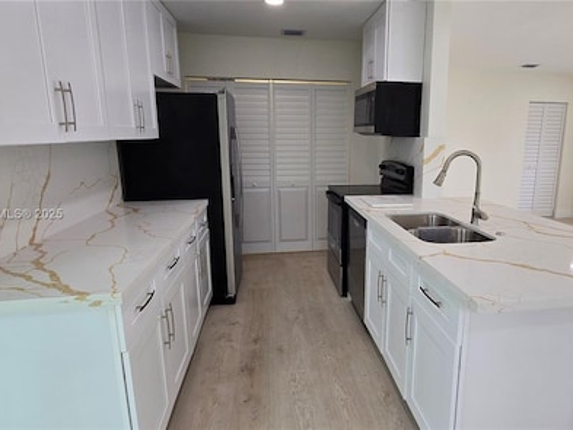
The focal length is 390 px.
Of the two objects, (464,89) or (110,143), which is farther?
(464,89)

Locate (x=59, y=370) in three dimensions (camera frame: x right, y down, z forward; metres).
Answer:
(-0.73, 0.51, 1.42)

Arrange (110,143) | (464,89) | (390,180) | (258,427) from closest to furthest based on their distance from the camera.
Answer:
(258,427)
(110,143)
(390,180)
(464,89)

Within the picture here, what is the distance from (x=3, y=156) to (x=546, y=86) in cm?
667

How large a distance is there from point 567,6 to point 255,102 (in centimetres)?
292

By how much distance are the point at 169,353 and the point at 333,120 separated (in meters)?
3.15

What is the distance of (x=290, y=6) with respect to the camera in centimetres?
311

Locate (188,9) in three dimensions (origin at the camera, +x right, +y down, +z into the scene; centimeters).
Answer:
(-76, -166, 332)

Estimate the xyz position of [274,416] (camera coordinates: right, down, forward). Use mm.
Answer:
(-45, 995, 1977)

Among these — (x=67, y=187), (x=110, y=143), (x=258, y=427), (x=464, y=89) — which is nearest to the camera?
(x=258, y=427)

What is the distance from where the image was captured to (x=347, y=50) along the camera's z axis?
4.17 m

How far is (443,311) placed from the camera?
1.37m

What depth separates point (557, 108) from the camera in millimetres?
5715

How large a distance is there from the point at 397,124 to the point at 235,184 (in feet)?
4.44

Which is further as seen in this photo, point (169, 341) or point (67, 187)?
point (67, 187)

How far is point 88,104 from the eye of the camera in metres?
1.76

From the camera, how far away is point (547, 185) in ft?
19.7

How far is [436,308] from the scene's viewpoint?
143 centimetres

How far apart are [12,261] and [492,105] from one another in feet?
19.8

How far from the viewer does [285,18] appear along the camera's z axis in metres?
3.42

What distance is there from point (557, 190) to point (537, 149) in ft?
2.68

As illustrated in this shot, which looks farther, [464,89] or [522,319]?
[464,89]

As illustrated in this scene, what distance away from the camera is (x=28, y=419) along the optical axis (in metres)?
1.45
